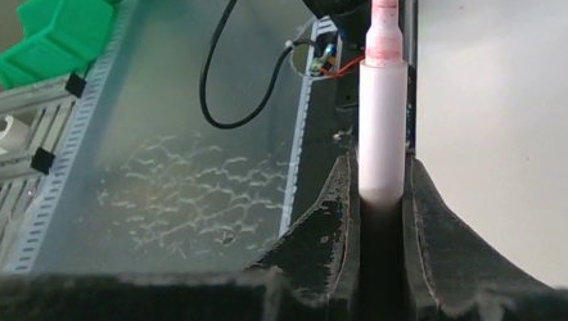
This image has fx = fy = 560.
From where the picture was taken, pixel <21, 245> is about 29 inches away.
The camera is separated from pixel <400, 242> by 4 inches.
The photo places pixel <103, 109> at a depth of 31 inches.
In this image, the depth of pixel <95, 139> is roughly 30 inches.
